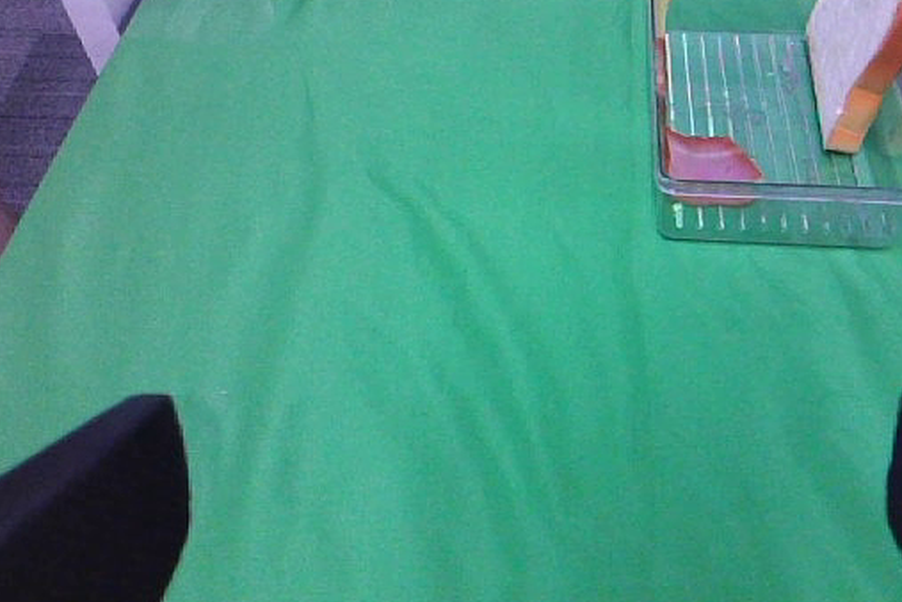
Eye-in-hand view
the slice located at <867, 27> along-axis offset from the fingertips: 36 centimetres
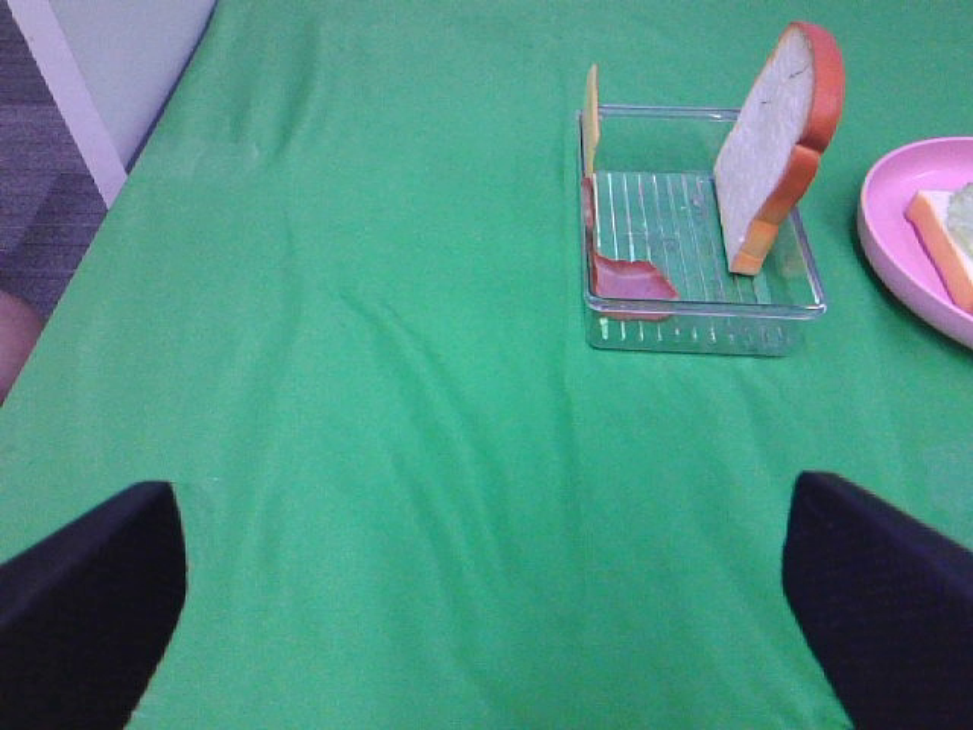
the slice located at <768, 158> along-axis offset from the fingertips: 36 centimetres
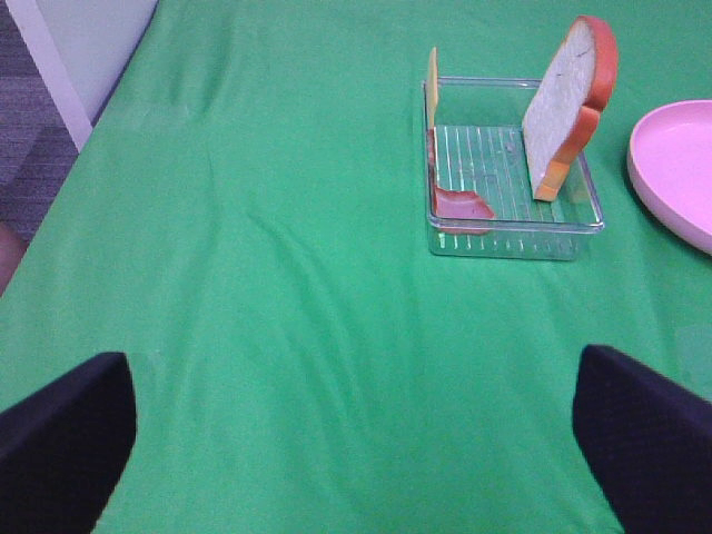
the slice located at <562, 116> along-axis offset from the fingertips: 36 centimetres
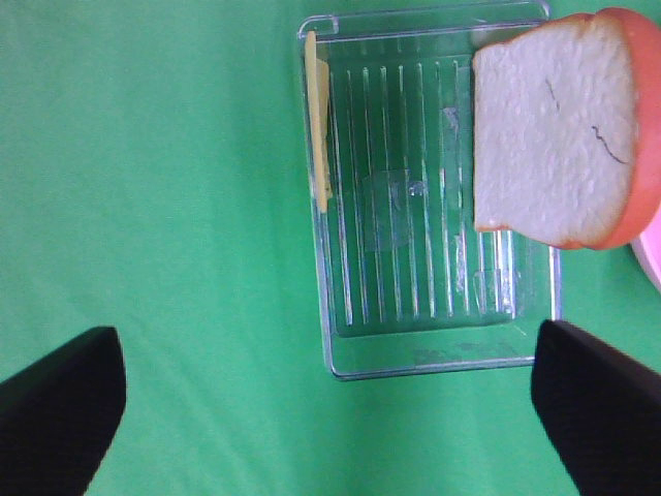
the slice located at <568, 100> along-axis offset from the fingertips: 13 centimetres
